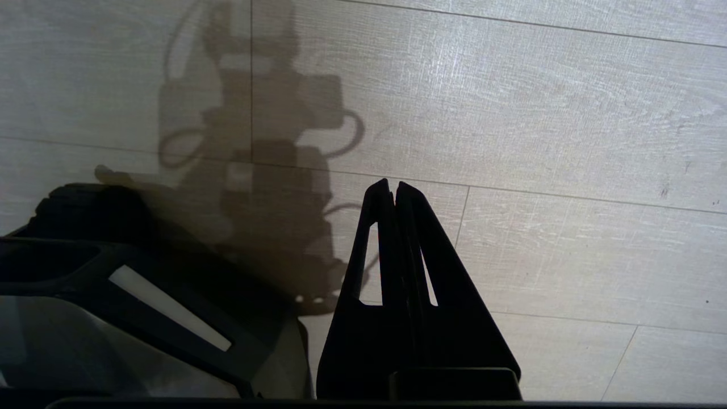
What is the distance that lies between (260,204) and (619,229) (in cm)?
49.2

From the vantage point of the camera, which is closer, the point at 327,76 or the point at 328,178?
the point at 327,76

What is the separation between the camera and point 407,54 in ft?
1.369

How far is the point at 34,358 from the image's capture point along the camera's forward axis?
28.8cm

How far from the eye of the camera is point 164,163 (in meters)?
0.472

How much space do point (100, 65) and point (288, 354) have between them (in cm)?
40.6

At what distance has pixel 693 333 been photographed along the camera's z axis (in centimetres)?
57.6

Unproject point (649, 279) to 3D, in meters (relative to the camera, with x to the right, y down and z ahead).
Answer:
(0.419, 0.109, 0.535)

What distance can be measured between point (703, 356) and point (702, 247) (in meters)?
0.218

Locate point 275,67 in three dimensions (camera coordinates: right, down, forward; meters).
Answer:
(-0.105, -0.160, 0.425)

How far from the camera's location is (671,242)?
20.14 inches

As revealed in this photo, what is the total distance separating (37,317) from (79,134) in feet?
0.909

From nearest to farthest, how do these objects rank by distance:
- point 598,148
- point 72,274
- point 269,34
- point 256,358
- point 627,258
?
1. point 72,274
2. point 256,358
3. point 269,34
4. point 598,148
5. point 627,258

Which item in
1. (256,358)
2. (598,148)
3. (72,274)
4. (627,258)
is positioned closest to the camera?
(72,274)

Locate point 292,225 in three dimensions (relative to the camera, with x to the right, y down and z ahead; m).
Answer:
(-0.101, 0.028, 0.504)

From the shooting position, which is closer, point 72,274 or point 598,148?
point 72,274

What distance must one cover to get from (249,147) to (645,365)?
715mm

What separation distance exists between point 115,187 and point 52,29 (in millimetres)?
188

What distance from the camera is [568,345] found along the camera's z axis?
22.94 inches

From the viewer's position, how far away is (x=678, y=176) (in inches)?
18.62

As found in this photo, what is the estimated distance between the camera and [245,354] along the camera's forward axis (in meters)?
0.352

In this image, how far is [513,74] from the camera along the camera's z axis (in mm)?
423
